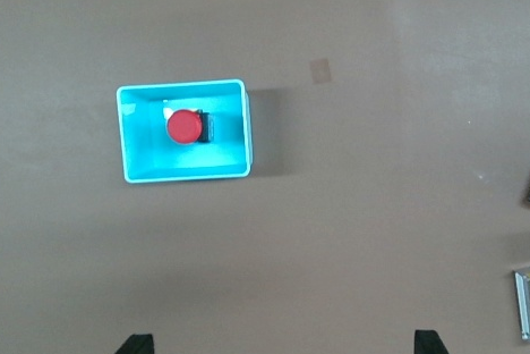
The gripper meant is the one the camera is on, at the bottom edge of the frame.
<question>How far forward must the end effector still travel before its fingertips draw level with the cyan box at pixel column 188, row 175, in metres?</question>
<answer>0.346</answer>
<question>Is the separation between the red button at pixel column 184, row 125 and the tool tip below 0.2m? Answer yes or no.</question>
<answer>No.</answer>
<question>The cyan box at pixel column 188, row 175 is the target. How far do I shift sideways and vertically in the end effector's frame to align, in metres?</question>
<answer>left by 0.136; up by 0.033</answer>
